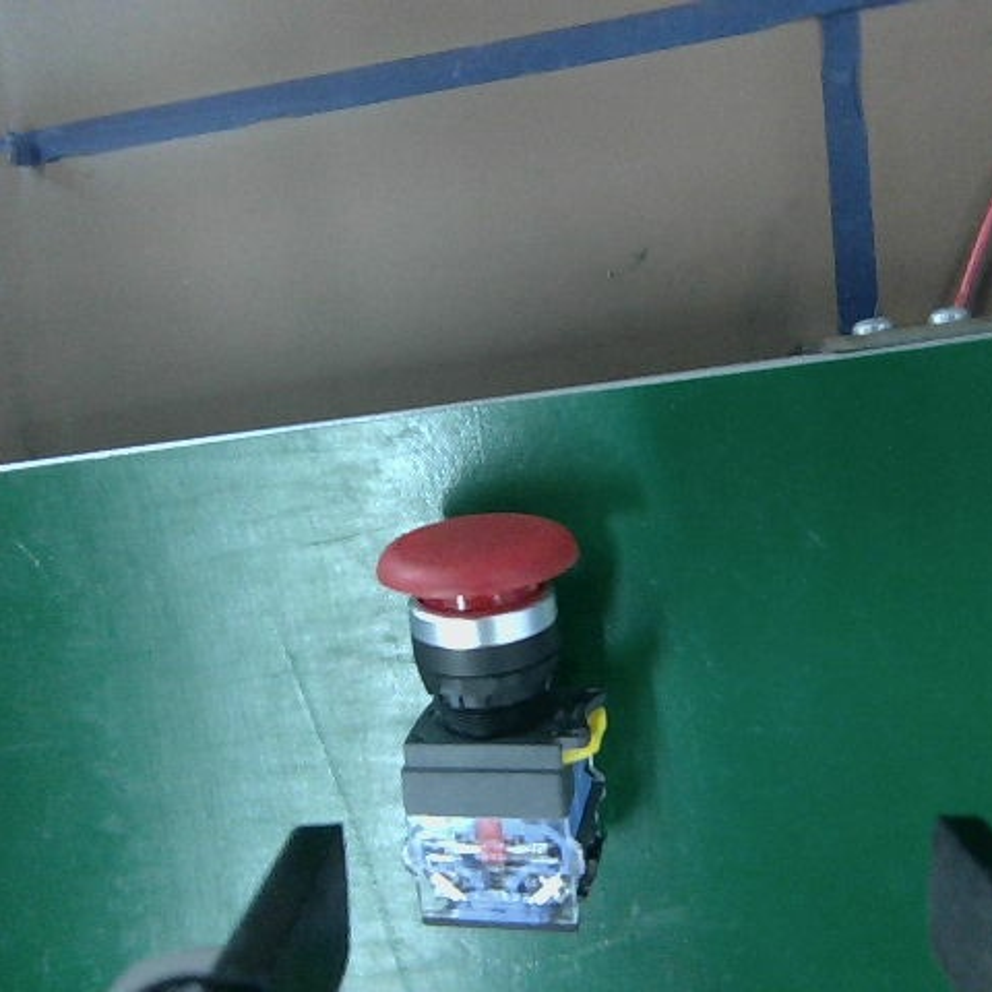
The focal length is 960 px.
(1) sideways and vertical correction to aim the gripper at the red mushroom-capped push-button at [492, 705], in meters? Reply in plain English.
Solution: You'd go 0.025 m left and 0.013 m up.
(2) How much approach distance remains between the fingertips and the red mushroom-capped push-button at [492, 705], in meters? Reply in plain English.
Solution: 0.030 m along the approach axis.
